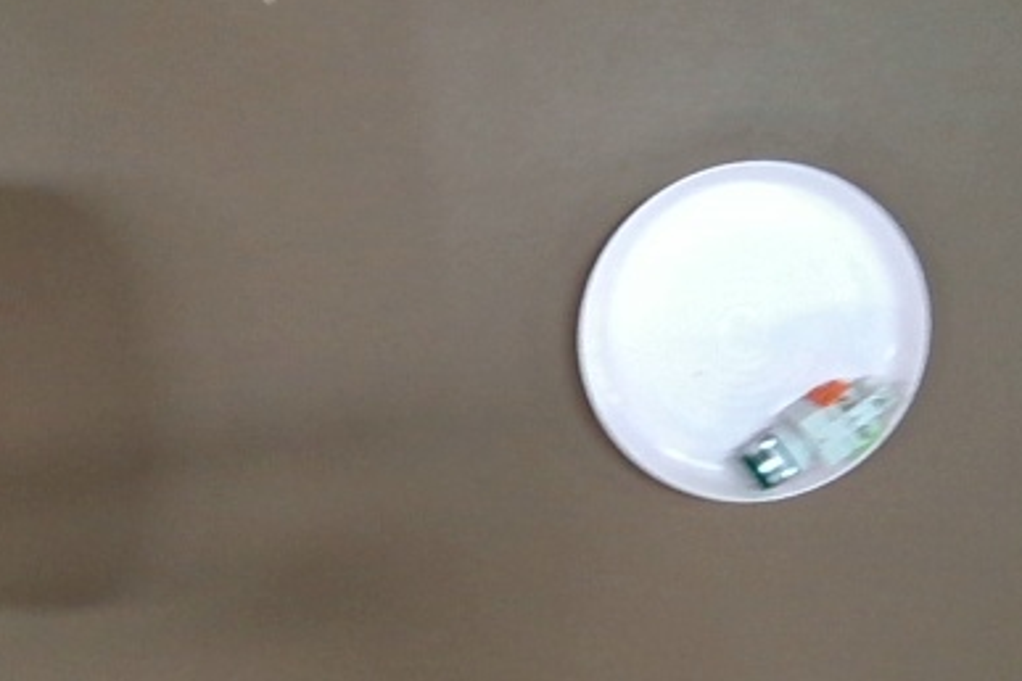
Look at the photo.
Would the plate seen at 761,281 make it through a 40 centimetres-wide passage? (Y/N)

Y

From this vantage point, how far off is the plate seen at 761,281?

56.0 centimetres

